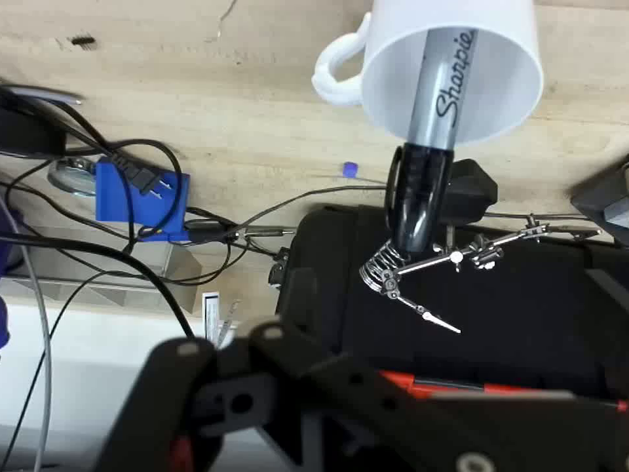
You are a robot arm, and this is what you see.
Looking through the camera, the spot at pixel 60,425 is about 73.5 centimetres away.
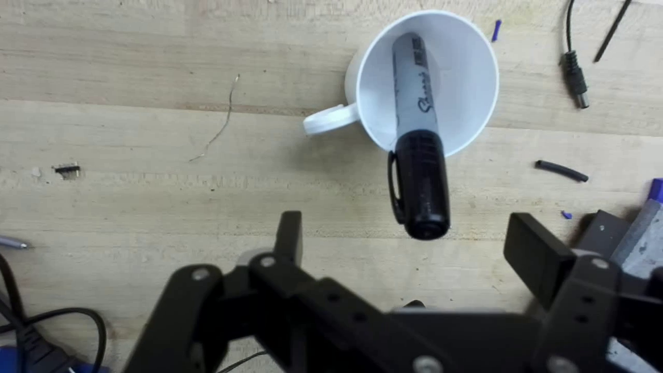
Looking through the camera, the spot at pixel 327,37 is about 25.5 centimetres away.
